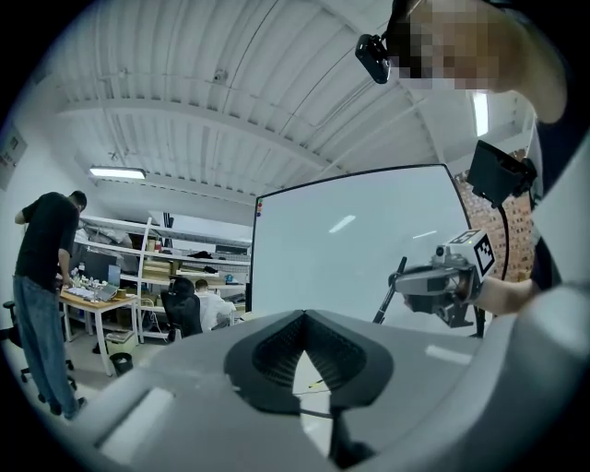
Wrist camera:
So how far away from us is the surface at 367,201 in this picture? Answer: 0.608 meters
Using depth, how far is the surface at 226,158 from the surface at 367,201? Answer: 2.053 meters
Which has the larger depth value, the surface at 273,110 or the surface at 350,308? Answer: The surface at 273,110
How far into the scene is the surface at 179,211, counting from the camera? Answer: 2.376 meters
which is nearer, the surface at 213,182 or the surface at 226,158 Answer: The surface at 226,158
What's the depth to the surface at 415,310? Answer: 0.202 meters
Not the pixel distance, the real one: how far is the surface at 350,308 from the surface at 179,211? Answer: 3.380 meters
